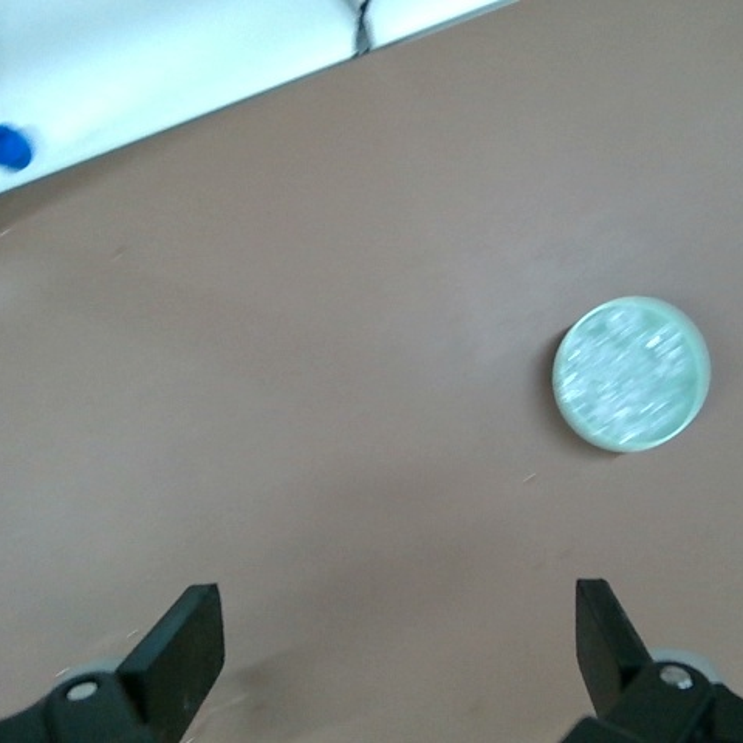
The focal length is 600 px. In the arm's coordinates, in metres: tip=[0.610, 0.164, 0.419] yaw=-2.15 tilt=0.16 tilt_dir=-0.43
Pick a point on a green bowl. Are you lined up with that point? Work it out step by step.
Green bowl: at (630, 364)
Going straight down, the gripper lands at: (436, 451)
Gap right in the image ~ 0.181 m
Gap up in the image ~ 0.080 m
Image right, in the arm's axes = (cos(yaw), sin(yaw)) = (cos(-2.15), sin(-2.15)) = (-0.547, -0.837)
Image up, in the arm's axes = (-sin(yaw), cos(yaw)) = (0.837, -0.547)
Move = gap right * image right + gap up * image up = 0.181 * (-0.547, -0.837) + 0.080 * (0.837, -0.547) = (-0.032, -0.195) m
Target = tip + move = (0.610, 0.164) + (-0.032, -0.195) = (0.578, -0.031) m
Distance to move = sqrt((-0.032)**2 + (-0.195)**2) = 0.198 m
Lined up (within 0.02 m)? 0.198 >= 0.02, so no
